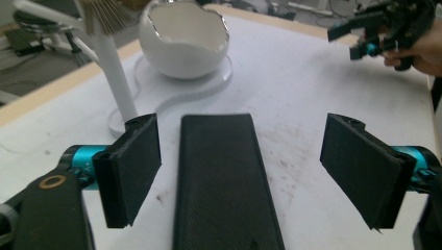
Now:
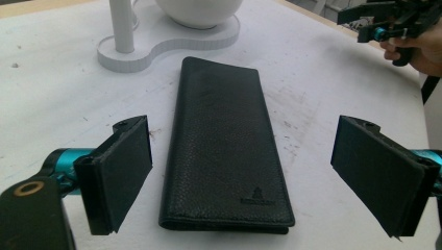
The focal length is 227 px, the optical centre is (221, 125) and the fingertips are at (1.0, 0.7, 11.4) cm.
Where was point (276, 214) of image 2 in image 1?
out of view
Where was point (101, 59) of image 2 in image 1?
[113, 133]
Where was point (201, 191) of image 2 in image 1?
out of view
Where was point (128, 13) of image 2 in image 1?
[124, 82]
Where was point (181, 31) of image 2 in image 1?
[177, 87]
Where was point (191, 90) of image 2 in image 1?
[189, 148]
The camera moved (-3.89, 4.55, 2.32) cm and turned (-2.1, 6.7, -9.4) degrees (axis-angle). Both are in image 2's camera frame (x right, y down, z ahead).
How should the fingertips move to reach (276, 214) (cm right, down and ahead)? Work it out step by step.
Match in image 1: out of view, so can't triangulate
Depth by eye ≈ 16.0 cm
Right of the camera = (x - centre x) × depth / focal length = (276 - 221) × 16.0 / 227 = 3.9 cm
Down from the camera = (y - centre y) × depth / focal length = (214 - 125) × 16.0 / 227 = 6.3 cm
From the fingertips = (right, down, depth) - fingertips = (3.9, 6.3, 16.0) - (1.0, 0.7, 11.4) = (2.9, 5.6, 4.6) cm
Between the fingers? no
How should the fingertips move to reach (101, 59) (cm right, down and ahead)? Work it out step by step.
Match in image 1: (113, 133)
Lens distortion: small
With the camera's turn undone = (113, 133) rotated by (2.1, -6.7, 9.4) degrees = (79, 104)
Parallax in y = 104 - 59 = 45 px
Pixels from centre = 104 - 125 = -21 px
Depth = (focal length × move down - pixels from centre × move ahead) / parallax = (227 × 4.55 - (-21) × 2.32) / 45 = (1032.85 - (-48.72)) / 45 = 1081.57 / 45 = 24.0 cm
Right of the camera = (x - centre x) × depth / focal length = (101 - 221) × 24.0 / 227 = -12.7 cm
Down from the camera = (y - centre y) × depth / focal length = (59 - 125) × 24.0 / 227 = -7.0 cm
From the fingertips = (right, down, depth) - fingertips = (-12.7, -7.0, 24.0) - (1.0, 0.7, 11.4) = (-13.7, -7.7, 12.6) cm
Between the fingers? no
